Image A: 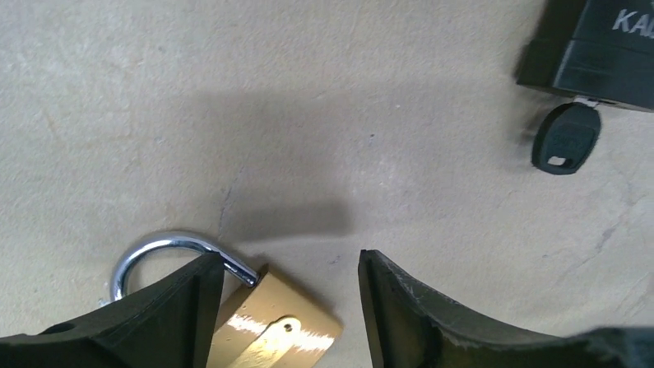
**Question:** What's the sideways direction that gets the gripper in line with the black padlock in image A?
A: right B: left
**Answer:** A

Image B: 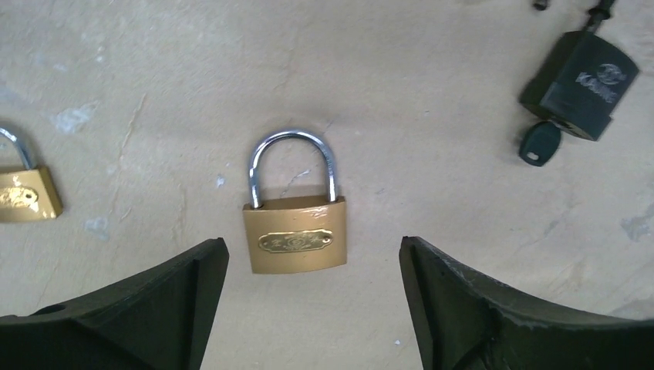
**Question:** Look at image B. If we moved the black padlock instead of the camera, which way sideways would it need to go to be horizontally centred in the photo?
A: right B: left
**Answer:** B

